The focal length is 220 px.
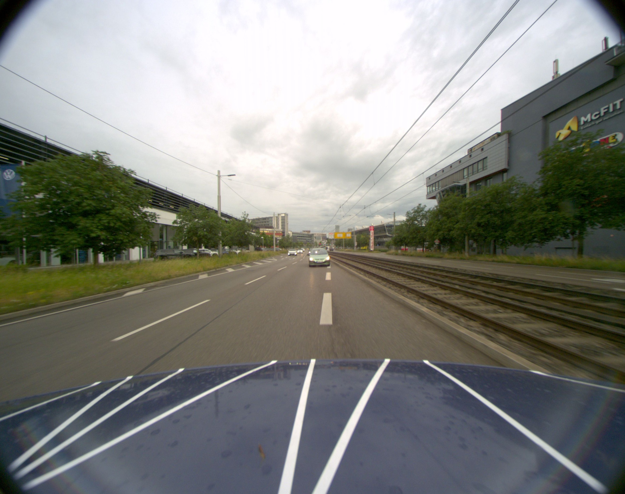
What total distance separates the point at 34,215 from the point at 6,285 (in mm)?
4850

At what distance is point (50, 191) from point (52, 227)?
184cm

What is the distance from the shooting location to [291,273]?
14.4 m

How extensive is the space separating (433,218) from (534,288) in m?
31.9

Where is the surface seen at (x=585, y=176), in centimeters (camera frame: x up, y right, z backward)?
(572, 2144, -1729)

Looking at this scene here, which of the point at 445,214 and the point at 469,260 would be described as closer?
the point at 469,260

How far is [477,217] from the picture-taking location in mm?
27561

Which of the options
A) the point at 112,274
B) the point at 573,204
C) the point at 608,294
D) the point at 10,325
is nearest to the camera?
the point at 10,325

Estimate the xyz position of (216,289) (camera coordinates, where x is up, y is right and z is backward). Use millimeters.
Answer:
(-1744, -4301, -9693)

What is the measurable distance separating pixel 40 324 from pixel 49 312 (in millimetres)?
1232

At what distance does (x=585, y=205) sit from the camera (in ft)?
57.3

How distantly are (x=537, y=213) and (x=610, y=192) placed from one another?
7.47 meters

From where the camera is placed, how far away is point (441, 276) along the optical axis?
1119 cm

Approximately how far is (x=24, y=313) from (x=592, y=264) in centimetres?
2854

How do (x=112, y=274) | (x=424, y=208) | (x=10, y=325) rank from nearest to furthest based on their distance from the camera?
(x=10, y=325), (x=112, y=274), (x=424, y=208)

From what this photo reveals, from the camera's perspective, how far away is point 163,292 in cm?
926

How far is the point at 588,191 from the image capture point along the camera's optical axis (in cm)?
1724

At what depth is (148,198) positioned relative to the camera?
14.1 m

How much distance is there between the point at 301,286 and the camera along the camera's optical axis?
9.43 metres

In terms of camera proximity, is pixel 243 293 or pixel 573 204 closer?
pixel 243 293

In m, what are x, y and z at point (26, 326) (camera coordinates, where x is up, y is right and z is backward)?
(-1.87, -6.95, -5.31)

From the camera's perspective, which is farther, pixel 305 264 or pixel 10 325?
pixel 305 264

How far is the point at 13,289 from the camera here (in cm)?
707
